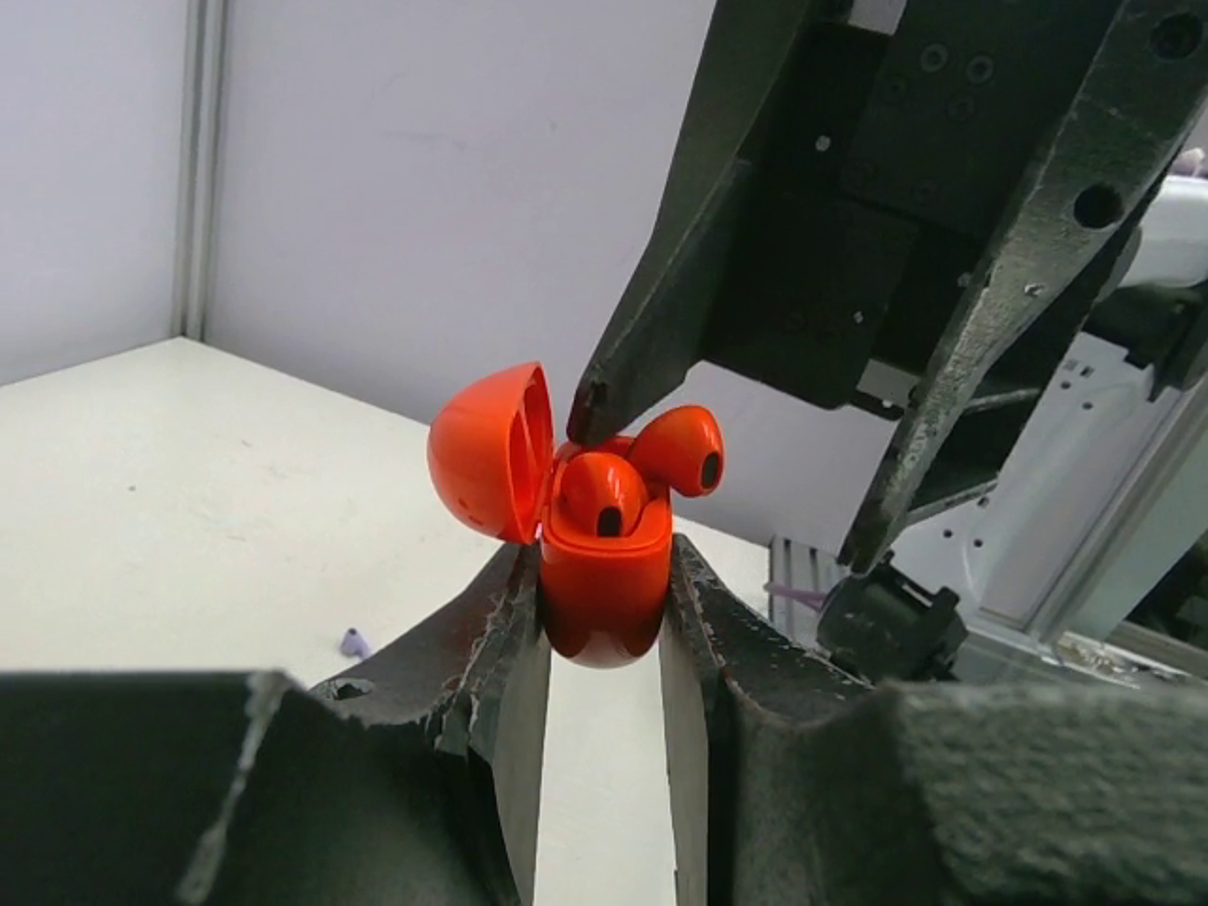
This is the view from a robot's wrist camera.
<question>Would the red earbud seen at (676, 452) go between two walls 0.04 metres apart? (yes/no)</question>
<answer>Yes.</answer>
